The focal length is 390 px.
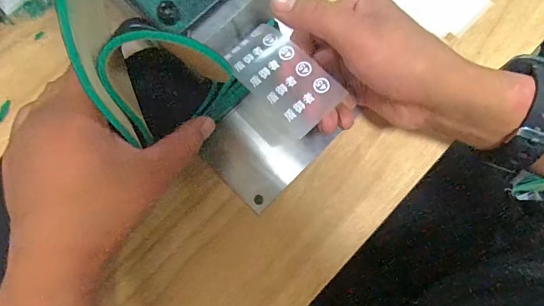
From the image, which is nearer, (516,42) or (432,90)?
(432,90)

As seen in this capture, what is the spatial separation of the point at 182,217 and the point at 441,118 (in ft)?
0.622

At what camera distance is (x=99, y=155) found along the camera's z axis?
0.668 feet

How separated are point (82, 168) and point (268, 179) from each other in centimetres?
12.7

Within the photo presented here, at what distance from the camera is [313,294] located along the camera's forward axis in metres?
0.270

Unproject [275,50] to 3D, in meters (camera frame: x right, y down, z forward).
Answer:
(0.002, -0.068, 0.261)

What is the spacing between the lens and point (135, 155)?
0.217 m

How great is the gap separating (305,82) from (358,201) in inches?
3.74

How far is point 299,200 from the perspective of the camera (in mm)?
285

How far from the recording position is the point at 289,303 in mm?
271

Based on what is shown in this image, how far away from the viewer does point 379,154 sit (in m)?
0.289

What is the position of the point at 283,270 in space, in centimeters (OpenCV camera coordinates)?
(0.8, 8.3, 27.7)

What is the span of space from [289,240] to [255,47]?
0.137m

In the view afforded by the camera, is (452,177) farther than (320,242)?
Yes

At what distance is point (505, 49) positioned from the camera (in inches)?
11.89

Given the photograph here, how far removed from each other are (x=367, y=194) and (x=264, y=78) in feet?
0.366

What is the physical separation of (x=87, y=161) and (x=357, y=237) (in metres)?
0.180

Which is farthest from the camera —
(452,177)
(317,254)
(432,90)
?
(452,177)

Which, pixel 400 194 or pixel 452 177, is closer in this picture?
pixel 400 194

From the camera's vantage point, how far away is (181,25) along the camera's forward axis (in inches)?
9.26

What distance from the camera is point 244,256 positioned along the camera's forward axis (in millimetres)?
281

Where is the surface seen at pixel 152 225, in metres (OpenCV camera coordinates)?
(-0.086, 0.052, 0.284)

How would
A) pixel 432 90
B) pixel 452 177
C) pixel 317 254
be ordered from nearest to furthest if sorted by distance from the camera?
pixel 432 90 → pixel 317 254 → pixel 452 177
